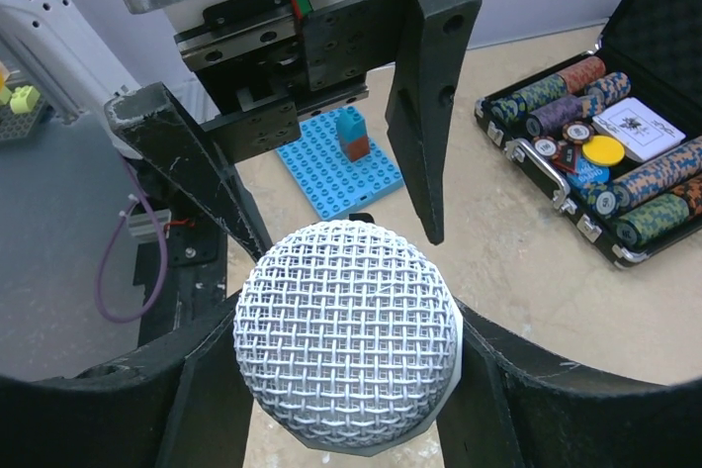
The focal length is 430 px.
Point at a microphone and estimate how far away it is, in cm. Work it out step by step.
Pixel: (349, 316)
Edge pixels: (258, 260), (438, 412)
Size in the image = √((438 − 258)² + (412 − 260)²) = 236 px
True size ≈ 5.0 cm
Depth = focal length × true size / size in the image = 430 × 5.0 / 236 = 9.1 cm
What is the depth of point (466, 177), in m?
0.60
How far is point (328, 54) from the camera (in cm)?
16.3
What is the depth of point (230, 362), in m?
0.10
